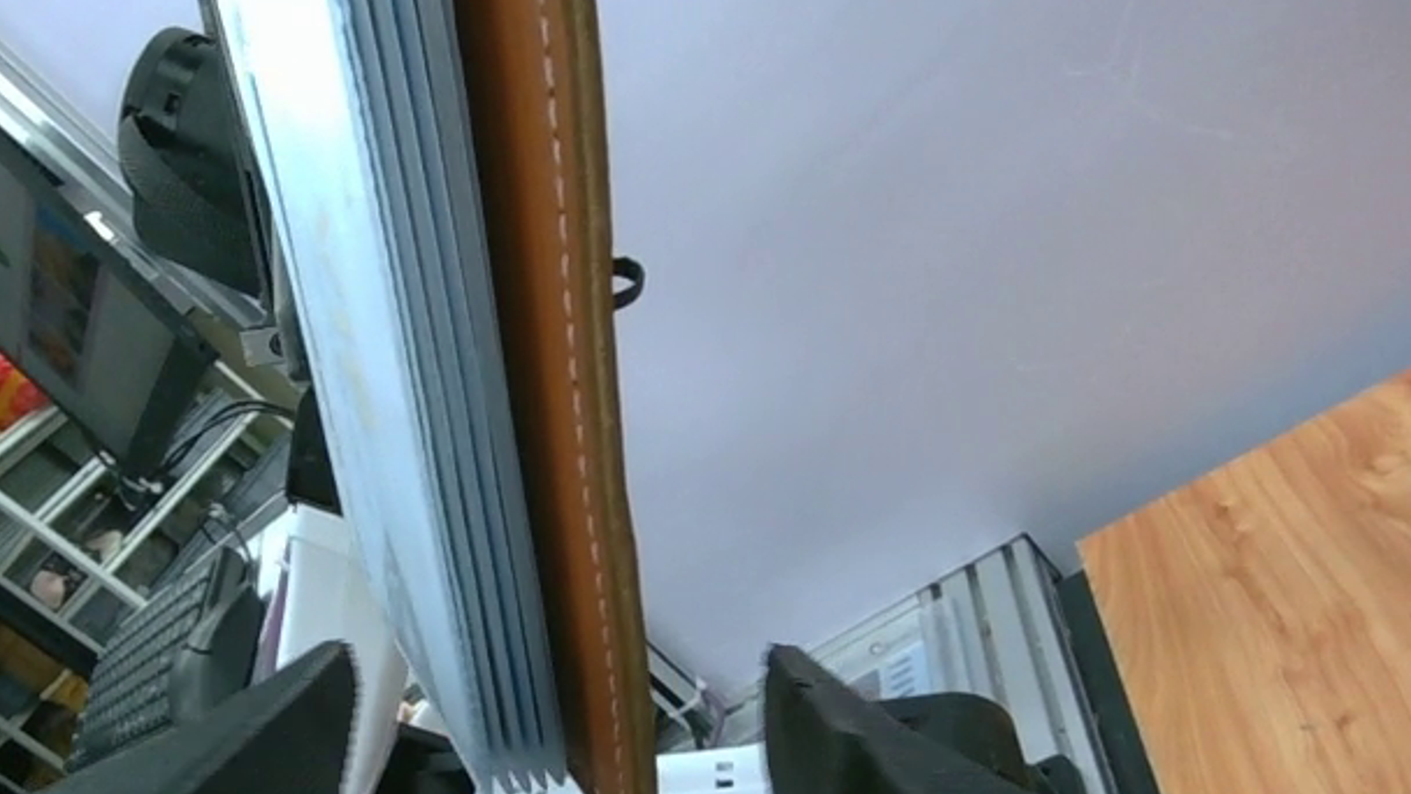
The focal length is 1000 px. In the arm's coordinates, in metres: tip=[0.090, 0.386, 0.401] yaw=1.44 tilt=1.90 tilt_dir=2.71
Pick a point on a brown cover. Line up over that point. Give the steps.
Brown cover: pixel (530, 35)
Spot straight below the gripper: below the picture
Error right in the picture ≈ 0.055 m
Error up in the picture ≈ -0.032 m (as if seen from straight overhead; perspective puts the point's pixel above the landing spot)
Picture right, in the arm's axes = (cos(yaw), sin(yaw)) = (cos(1.44), sin(1.44)) = (0.130, 0.991)
Picture up, in the arm's axes = (-sin(yaw), cos(yaw)) = (-0.991, 0.130)
Move = error right · picture right + error up · picture up = 0.055 · (0.130, 0.991) + (-0.032) · (-0.991, 0.130) = (0.039, 0.050) m
Target = tip + move = (0.090, 0.386) + (0.039, 0.050) = (0.129, 0.436) m
Length of the move = √(0.039² + 0.050²) = 0.063 m
Lined up before moving (within 0.02 m)? 0.063 ≥ 0.02, so no
